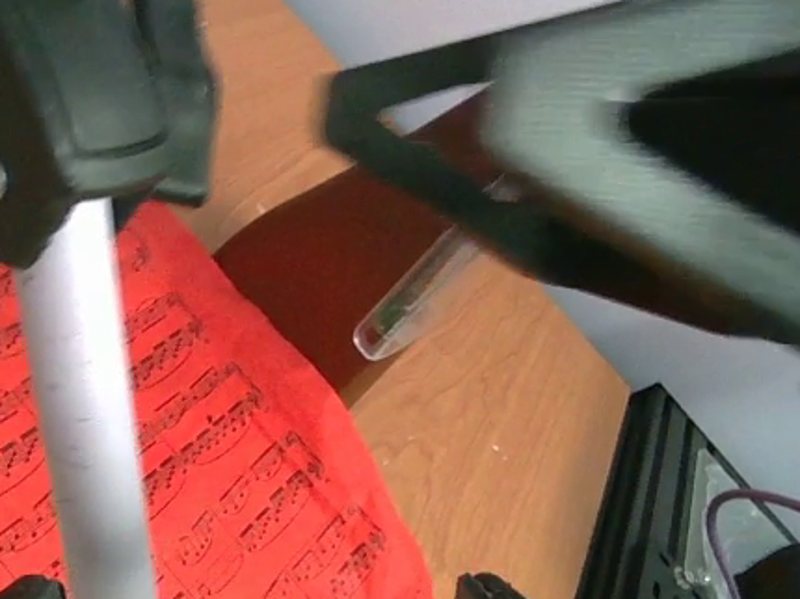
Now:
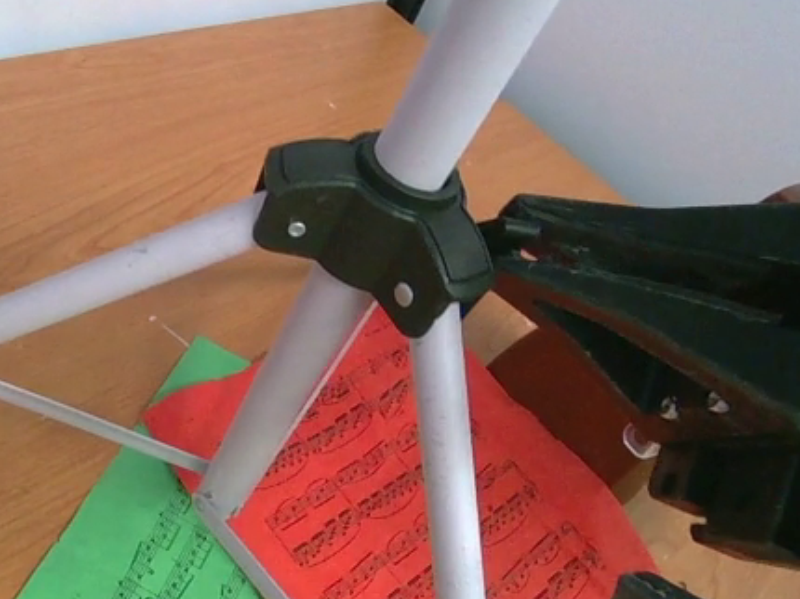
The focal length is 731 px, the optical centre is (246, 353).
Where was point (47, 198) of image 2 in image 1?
out of view
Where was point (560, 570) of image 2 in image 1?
[283, 485]
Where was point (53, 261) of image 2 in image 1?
out of view
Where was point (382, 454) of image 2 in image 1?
hidden
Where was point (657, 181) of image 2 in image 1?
hidden
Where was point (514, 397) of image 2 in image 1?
[241, 290]
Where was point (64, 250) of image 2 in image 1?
out of view
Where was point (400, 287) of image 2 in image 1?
moved
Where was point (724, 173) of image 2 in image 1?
hidden
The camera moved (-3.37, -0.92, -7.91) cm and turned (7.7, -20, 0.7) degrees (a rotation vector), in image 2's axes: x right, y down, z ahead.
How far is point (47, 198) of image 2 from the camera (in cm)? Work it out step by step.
In image 1: out of view, so can't triangulate
Depth ≈ 46.4 cm
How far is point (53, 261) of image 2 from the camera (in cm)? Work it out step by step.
In image 1: out of view, so can't triangulate
Depth ≈ 43.5 cm
